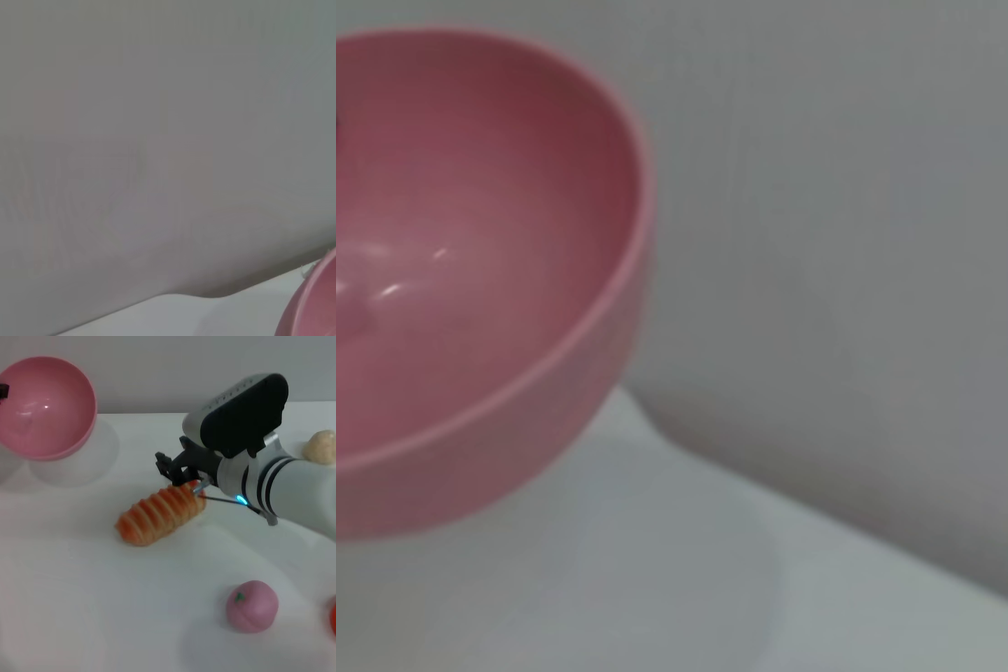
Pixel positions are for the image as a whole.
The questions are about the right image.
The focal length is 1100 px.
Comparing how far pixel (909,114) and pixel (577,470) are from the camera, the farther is pixel (577,470).
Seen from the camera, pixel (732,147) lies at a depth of 386 mm.
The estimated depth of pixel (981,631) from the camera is 359 mm.
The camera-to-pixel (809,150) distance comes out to 370 mm.
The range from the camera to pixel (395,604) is 343 mm.
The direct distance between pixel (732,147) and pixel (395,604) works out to 189 mm.
